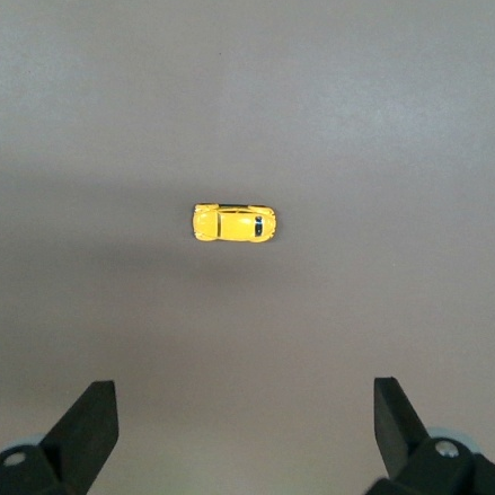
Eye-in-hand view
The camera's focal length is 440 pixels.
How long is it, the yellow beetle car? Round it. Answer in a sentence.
I make the yellow beetle car about 10 cm.

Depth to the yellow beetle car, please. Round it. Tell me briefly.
Estimated at 53 cm.

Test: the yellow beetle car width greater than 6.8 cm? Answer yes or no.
No

